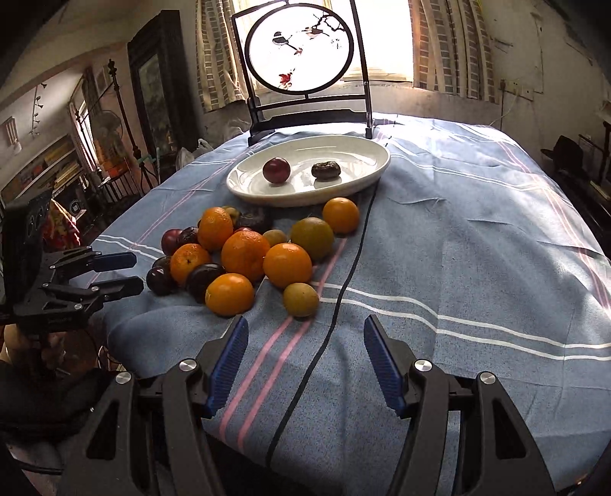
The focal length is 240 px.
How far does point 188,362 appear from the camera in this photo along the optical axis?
0.073 meters

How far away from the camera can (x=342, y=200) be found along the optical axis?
0.235 meters

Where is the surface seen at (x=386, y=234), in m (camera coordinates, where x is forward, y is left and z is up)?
(0.225, -0.079, 0.026)

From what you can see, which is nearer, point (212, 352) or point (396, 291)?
point (212, 352)

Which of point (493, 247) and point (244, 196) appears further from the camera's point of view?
point (244, 196)

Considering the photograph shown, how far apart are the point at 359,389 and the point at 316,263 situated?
0.405 ft

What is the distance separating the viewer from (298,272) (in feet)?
0.596

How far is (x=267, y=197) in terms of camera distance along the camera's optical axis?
0.262m

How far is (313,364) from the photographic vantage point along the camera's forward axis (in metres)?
0.135

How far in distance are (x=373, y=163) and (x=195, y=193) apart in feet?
1.094

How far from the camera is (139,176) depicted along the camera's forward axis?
1.913 metres

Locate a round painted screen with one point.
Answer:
[300,48]

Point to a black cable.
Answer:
(342, 291)

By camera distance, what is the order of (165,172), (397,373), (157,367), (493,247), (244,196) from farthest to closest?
(165,172)
(244,196)
(493,247)
(157,367)
(397,373)

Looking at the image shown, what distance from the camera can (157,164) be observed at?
1570 mm

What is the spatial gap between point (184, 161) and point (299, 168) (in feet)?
3.945

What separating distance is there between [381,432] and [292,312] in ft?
0.335

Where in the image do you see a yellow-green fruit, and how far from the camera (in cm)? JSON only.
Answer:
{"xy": [301, 300], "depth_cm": 16.5}

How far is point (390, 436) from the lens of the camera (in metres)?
0.092

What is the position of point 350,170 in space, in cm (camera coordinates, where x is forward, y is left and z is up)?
(34.4, -6.7, 14.0)
